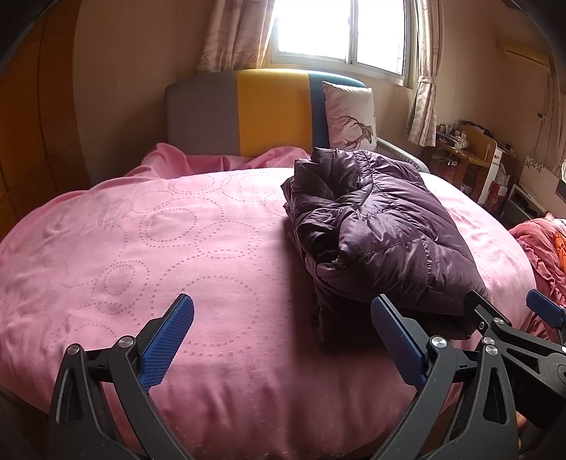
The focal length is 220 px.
excess range of the deer-print pillow at (350, 117) relative to point (421, 277): 832mm
viewer distance to the pink bedspread at (159, 230): 341mm
sensor-to-point (309, 136) distance: 1089mm
point (182, 128) depth estimate: 932mm
range to point (170, 338): 85mm
camera range gap point (272, 130) over point (213, 323): 816mm
